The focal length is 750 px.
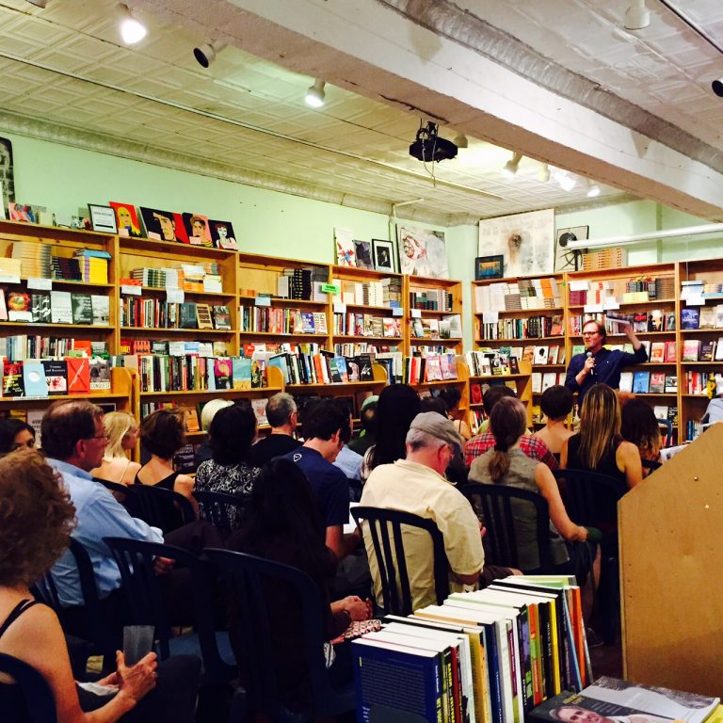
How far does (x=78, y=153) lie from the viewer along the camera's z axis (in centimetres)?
639

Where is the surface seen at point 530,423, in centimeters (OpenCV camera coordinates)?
(198, 72, 880)

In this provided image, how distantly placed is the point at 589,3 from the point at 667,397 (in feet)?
18.1

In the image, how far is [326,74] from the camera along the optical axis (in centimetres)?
392

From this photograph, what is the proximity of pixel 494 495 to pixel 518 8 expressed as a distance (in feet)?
8.91

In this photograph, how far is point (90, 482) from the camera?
8.37ft

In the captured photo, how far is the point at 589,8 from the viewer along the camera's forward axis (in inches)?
166

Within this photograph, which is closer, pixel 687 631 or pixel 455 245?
pixel 687 631

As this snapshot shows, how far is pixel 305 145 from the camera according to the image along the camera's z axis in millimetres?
6930

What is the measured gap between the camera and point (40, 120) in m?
6.09

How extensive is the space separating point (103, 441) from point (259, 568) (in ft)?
3.60

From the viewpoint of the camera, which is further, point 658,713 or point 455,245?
point 455,245

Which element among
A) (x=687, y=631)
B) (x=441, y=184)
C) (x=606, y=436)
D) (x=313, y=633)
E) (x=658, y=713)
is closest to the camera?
(x=658, y=713)

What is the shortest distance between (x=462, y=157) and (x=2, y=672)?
6.63 meters

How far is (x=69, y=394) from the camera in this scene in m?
5.86

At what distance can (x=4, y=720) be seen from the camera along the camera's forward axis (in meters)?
1.44

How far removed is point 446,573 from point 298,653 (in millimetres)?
646

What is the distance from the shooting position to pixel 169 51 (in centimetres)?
493

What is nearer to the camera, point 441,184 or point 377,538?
point 377,538

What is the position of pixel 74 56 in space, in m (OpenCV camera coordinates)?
(-1.91, -2.03, 5.00)

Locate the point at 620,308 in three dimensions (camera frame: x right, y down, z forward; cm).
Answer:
(305, -63, 884)

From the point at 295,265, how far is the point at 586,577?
5103mm

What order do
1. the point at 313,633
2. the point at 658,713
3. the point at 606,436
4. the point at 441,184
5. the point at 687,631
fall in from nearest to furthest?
the point at 658,713 < the point at 687,631 < the point at 313,633 < the point at 606,436 < the point at 441,184
